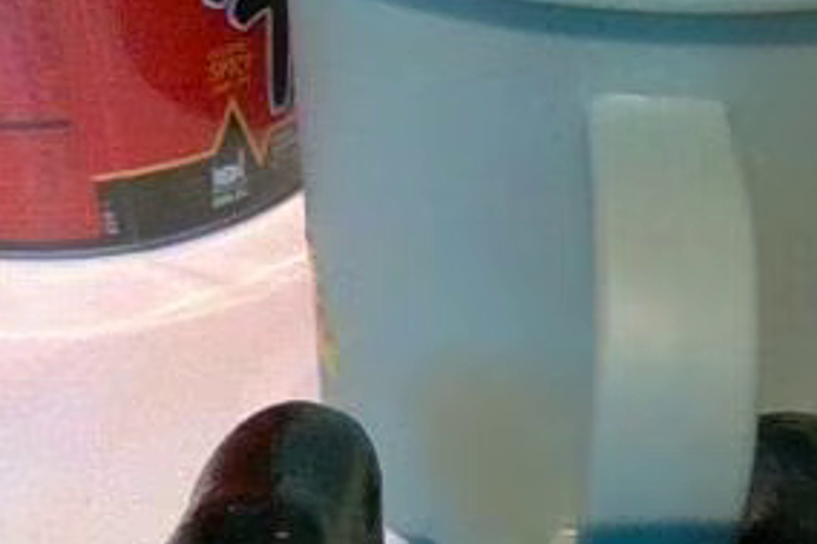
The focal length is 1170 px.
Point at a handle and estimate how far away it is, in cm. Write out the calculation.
Position in the image: (663, 349)
Edge pixels: (595, 369), (758, 384)
Span in pixels = √((758 - 595)² + (384 - 369)²) = 164 px
Physical span ≈ 1.1 cm
Depth = focal length · physical span / span in pixels = 1170 · 1.1 / 164 = 7.8 cm
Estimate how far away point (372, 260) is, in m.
0.125
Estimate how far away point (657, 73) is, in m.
0.100
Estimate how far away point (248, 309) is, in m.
0.189
